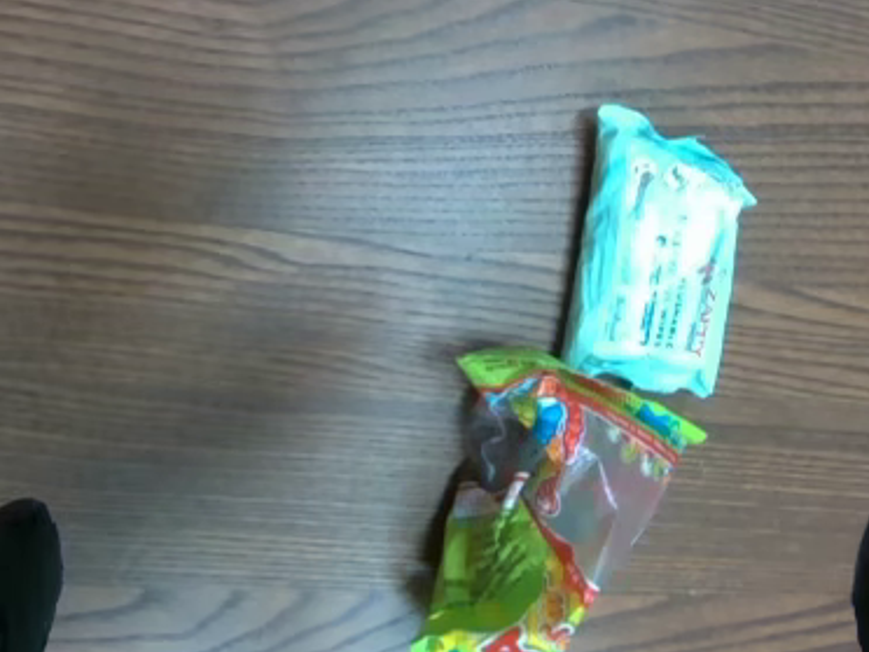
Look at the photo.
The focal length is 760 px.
### how far in front of the tool tip is the packet at (x=655, y=283), along the approach
Round it. Reply in plain English.
23 cm.

### Can you see if the packet at (x=655, y=283) is left of the fingertips? Answer yes or no.
no

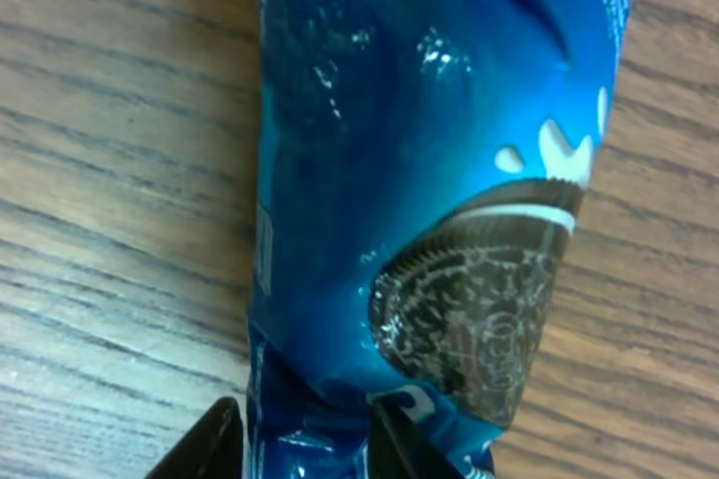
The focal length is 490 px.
### Can you see if the Oreo packet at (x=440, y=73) is left of the fingertips? Answer yes or no.
no

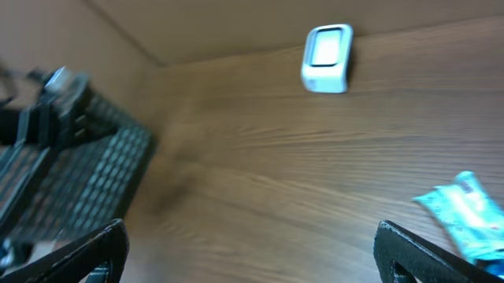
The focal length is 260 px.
### Can you see if the teal packet is left of the fingertips? Answer yes or no.
no

